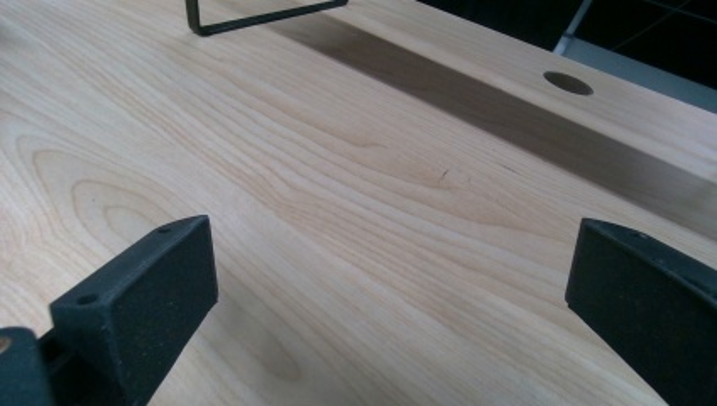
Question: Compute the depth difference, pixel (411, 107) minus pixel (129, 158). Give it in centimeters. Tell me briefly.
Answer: Pixel (411, 107) is farther by 10.0 cm.

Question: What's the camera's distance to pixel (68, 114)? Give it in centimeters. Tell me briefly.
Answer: 19.1 cm or so.

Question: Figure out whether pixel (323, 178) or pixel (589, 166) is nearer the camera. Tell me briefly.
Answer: Looks like pixel (323, 178).

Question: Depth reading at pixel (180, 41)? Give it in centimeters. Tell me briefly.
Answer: 28.2 cm or so.

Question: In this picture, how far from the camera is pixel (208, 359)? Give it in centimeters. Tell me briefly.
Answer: Its depth is about 12.0 cm.

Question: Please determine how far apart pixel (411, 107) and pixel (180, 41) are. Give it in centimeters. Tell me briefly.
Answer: About 18.6 cm apart.

